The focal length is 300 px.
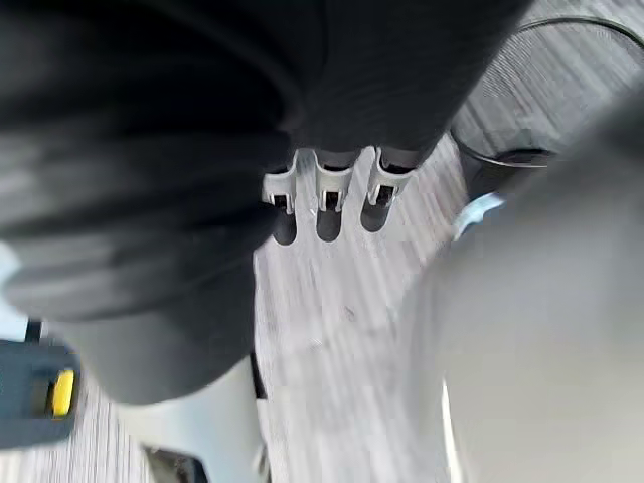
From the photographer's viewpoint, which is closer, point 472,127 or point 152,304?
point 152,304

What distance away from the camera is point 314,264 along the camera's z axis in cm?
68.8

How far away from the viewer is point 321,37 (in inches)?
1.97

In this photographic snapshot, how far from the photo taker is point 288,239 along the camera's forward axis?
0.568 ft

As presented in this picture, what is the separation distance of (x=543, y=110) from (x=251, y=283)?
0.702 m

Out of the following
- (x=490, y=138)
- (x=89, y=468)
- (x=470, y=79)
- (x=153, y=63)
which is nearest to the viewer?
(x=153, y=63)

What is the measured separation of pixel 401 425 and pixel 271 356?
0.298 m

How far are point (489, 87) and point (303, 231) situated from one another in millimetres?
489

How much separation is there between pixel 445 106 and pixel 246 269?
0.061 meters

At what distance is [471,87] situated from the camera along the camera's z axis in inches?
2.82

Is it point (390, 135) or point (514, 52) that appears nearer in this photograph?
point (390, 135)

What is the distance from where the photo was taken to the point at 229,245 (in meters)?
0.058

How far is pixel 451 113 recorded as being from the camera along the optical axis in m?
0.079

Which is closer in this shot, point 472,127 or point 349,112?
point 349,112

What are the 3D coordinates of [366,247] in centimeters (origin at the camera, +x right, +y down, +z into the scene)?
(11.3, -1.3, 63.7)

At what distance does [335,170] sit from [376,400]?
0.515 meters

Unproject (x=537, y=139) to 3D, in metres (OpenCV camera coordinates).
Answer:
(0.401, -0.203, 0.541)

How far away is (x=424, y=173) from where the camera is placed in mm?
623

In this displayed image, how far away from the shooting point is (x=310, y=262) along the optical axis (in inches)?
27.43

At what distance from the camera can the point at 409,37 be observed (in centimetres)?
5.3

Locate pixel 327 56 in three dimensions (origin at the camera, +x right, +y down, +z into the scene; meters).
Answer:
(0.003, -0.035, 0.055)

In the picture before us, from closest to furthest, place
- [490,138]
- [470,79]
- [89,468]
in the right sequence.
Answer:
[470,79]
[490,138]
[89,468]
